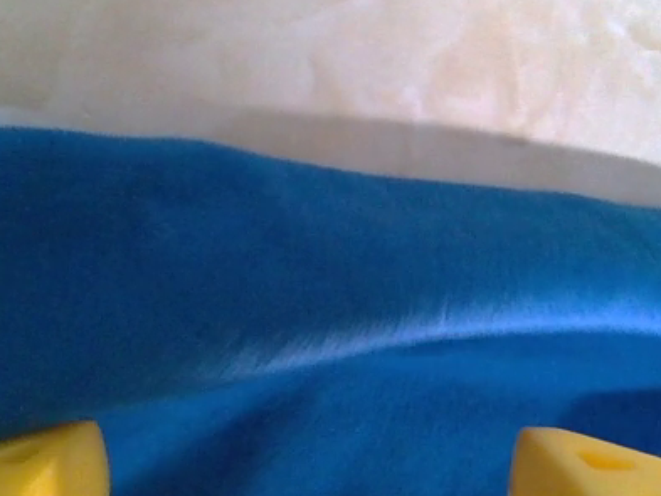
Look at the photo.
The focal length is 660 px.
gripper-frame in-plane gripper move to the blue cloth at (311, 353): 0.0 cm right, 0.7 cm up
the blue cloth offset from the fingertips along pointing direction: 1.5 cm
